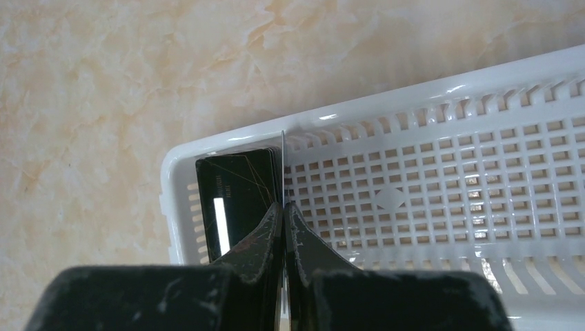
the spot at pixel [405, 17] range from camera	167 mm
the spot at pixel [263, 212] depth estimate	181 mm
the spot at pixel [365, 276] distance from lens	33 mm
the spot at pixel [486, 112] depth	152 mm
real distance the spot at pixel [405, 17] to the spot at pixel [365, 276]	175 mm
